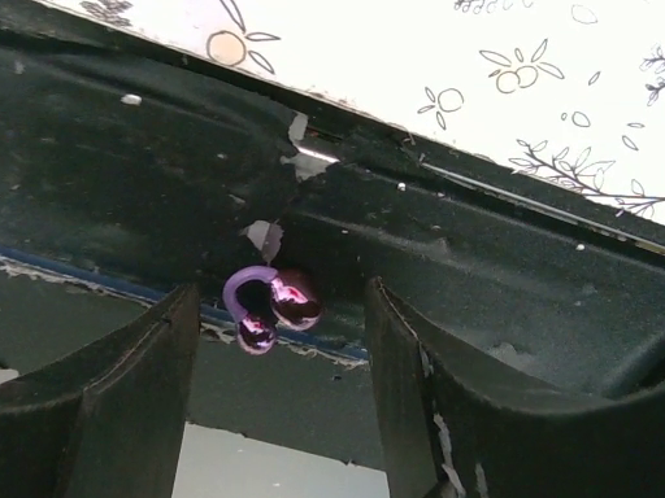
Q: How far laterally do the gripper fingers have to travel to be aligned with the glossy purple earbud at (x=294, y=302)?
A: Right 0.3 cm.
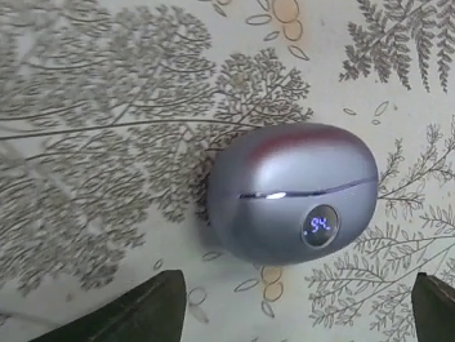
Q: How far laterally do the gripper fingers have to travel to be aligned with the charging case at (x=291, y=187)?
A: Left 0.2 cm.
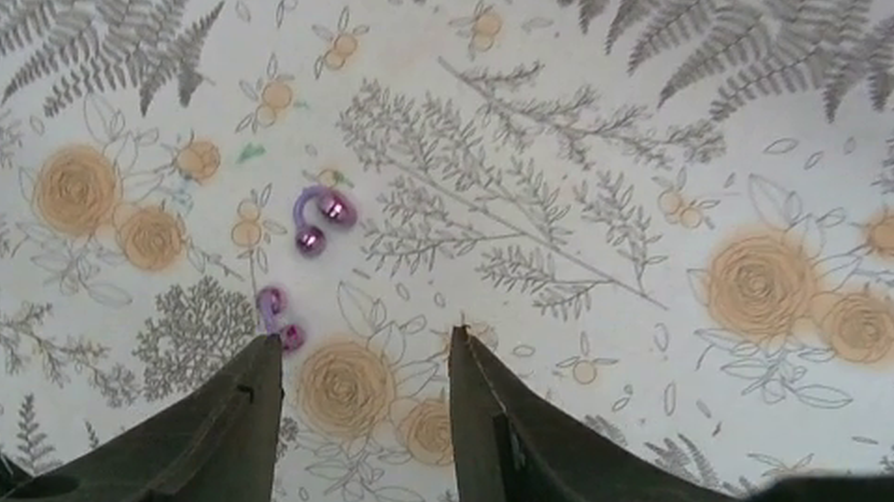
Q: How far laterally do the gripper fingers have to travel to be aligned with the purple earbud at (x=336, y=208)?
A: Left 1.3 cm.
